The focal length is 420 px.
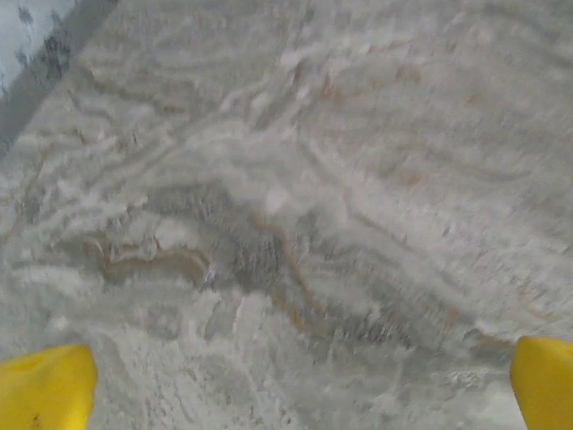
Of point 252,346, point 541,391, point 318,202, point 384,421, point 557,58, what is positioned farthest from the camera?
point 557,58

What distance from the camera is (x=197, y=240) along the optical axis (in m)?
0.202

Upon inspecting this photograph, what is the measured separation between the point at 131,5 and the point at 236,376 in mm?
301

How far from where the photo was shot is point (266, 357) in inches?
6.60

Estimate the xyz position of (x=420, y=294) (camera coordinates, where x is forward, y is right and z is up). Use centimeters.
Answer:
(17.0, 5.5, -3.3)

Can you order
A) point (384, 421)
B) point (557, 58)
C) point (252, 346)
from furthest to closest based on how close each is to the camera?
point (557, 58), point (252, 346), point (384, 421)

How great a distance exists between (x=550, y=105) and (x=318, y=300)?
0.515 ft

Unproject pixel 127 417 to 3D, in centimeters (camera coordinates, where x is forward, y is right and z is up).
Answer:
(16.5, -6.3, -8.0)

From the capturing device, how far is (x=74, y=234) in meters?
0.217

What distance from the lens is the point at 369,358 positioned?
16.1 centimetres

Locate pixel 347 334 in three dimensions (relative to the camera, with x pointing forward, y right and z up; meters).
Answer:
(0.167, 0.024, -0.048)

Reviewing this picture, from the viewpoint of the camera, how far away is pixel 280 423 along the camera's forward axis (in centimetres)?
15.4

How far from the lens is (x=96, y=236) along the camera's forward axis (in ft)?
0.702

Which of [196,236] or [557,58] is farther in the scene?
[557,58]

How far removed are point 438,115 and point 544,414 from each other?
0.166 metres

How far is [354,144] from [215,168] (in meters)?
0.075

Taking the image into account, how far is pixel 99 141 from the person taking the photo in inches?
9.88

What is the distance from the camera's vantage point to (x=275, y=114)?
0.779 feet

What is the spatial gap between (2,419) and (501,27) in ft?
0.948

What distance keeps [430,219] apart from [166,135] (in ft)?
0.509

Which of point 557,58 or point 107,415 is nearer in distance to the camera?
point 107,415

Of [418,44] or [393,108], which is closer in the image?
[393,108]

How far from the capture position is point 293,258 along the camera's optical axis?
0.619ft
